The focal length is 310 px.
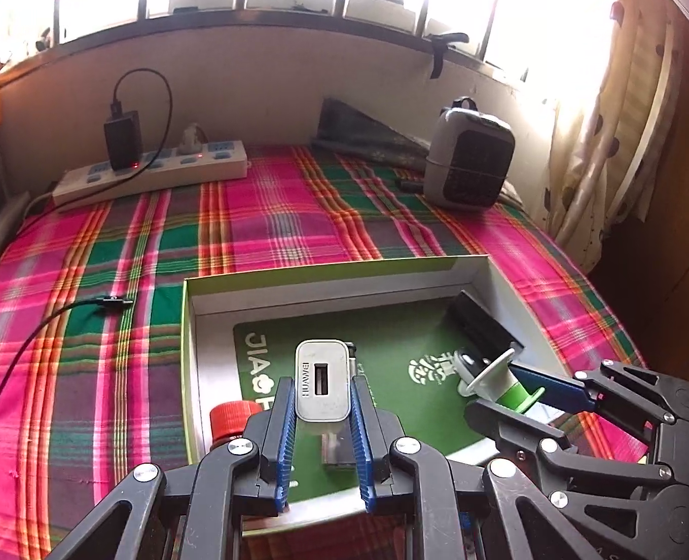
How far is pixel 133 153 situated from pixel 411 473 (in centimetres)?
40.1

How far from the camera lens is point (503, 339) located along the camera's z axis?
0.657ft

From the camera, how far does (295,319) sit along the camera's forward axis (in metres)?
0.209

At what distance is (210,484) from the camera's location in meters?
0.057

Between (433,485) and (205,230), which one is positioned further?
(205,230)

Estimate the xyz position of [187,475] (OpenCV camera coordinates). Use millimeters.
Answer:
(-41, 51, 63)

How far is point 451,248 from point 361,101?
0.281 m

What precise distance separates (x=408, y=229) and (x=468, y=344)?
0.146 metres

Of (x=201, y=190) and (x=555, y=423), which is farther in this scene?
(x=201, y=190)

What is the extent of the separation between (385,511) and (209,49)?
1.584 ft

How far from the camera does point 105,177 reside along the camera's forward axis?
0.276m

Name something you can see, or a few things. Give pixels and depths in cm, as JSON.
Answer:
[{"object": "open shallow box", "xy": [421, 270], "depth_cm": 23.6}, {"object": "small grey heater", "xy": [466, 163], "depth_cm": 33.7}, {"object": "white USB charger block", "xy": [322, 386], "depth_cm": 10.7}, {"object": "red-capped bottle", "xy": [231, 417], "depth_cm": 12.5}, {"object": "white power strip", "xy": [152, 174], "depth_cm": 29.5}]

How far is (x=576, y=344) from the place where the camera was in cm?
25.4

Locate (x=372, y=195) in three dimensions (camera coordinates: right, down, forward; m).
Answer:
(0.035, -0.103, 0.371)

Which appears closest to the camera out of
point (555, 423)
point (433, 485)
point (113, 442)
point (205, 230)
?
point (433, 485)

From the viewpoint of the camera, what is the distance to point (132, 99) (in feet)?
0.999

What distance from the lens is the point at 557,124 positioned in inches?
17.41

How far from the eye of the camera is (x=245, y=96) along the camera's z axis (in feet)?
1.223
